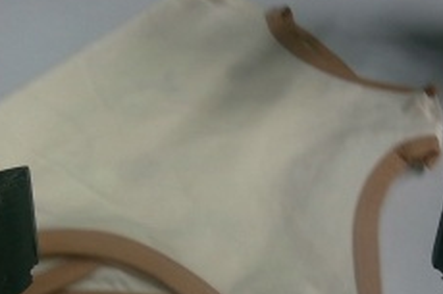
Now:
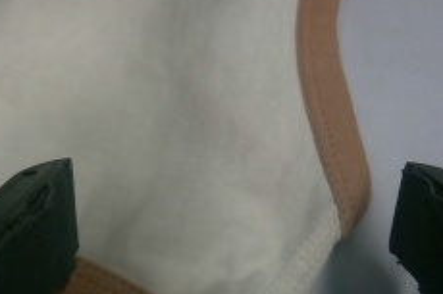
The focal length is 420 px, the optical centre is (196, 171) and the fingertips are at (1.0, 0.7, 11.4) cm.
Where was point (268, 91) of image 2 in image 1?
[333, 235]
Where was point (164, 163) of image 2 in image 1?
[271, 257]
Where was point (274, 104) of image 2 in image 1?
[335, 243]
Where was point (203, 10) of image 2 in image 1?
[306, 182]
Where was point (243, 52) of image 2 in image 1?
[324, 211]
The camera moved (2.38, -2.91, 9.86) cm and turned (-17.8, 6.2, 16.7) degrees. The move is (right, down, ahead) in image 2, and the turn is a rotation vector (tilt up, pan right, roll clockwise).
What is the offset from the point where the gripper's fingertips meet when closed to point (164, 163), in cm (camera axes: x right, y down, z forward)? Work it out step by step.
Same point in image 1: (271, 257)
Lens distortion: small
Without the rotation = (271, 257) rotated by (17.8, -6.2, -16.7) degrees = (227, 109)
Parallax in x = 227 - 164 = 63 px
Pixels from centre = 227 - 196 = 31 px
Depth = (focal length · move right - pixels from centre · move ahead) / parallax = (420 · 2.38 - 31 · 9.86) / 63 = (999.6 - 305.66) / 63 = 693.94 / 63 = 11.0 cm
Right of the camera = (x - centre x) · depth / focal length = (164 - 196) · 11.0 / 420 = -0.8 cm
Down from the camera = (y - centre y) · depth / focal length = (163 - 171) · 11.0 / 420 = -0.2 cm
From the fingertips = (right, down, depth) - fingertips = (-0.8, -0.2, 11.0) - (1.0, 0.7, 11.4) = (-1.8, -0.9, -0.4) cm
Between the fingers? maybe
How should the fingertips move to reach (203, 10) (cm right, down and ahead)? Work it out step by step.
Same point in image 1: (306, 182)
Lens distortion: small
Without the rotation = (306, 182) rotated by (17.8, -6.2, -16.7) degrees = (242, 24)
Parallax in x = 242 - 203 = 39 px
Pixels from centre = 242 - 196 = 46 px
Depth = (focal length · move right - pixels from centre · move ahead) / parallax = (420 · 2.38 - 46 · 9.86) / 39 = (999.6 - 453.56) / 39 = 546.04 / 39 = 14.0 cm
Right of the camera = (x - centre x) · depth / focal length = (203 - 196) · 14.0 / 420 = 0.2 cm
Down from the camera = (y - centre y) · depth / focal length = (10 - 171) · 14.0 / 420 = -5.4 cm
From the fingertips = (right, down, depth) - fingertips = (0.2, -5.4, 14.0) - (1.0, 0.7, 11.4) = (-0.8, -6.1, 2.6) cm
Between the fingers? no
